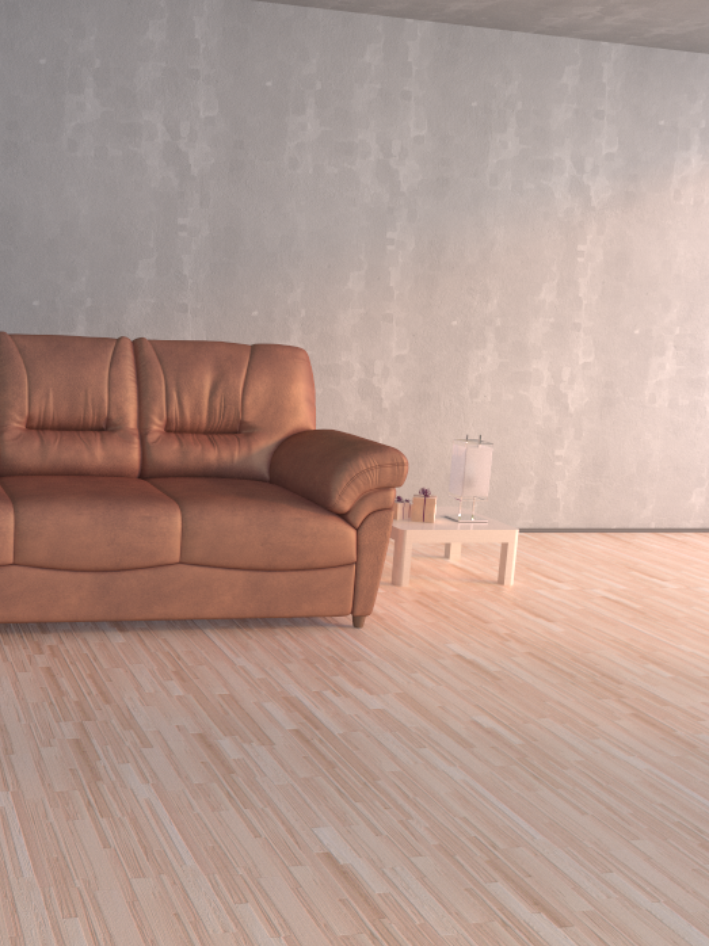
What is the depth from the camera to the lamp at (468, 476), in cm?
521.0
